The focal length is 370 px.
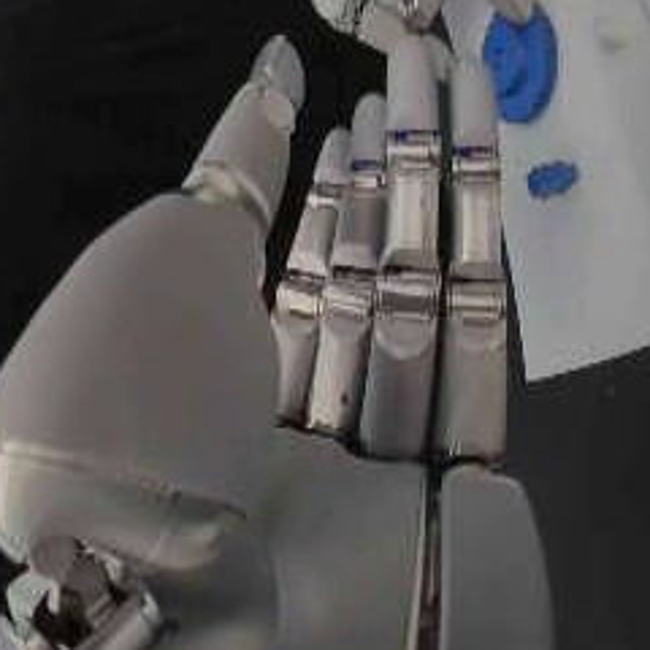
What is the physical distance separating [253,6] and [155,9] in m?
0.276

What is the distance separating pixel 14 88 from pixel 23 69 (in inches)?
2.26

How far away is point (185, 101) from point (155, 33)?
218 mm

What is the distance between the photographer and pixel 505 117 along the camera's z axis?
20.5cm

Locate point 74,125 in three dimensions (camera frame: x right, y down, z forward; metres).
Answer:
(-0.590, -0.363, 0.683)

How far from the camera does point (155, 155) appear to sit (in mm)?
701

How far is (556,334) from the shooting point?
0.633ft

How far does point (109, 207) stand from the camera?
0.671m

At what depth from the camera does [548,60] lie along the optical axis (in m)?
0.159

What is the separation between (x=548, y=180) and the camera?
15.5cm

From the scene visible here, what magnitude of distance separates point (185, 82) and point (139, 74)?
129mm

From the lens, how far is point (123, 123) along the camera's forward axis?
70.1 centimetres

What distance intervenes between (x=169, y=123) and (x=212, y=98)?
110mm

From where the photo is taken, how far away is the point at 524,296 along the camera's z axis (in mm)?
218

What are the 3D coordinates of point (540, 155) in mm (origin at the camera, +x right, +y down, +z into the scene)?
(124, -67, 185)

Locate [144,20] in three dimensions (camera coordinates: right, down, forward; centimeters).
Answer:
(-45.7, -63.8, 74.8)

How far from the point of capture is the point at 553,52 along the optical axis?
0.518 ft

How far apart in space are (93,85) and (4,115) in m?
0.290
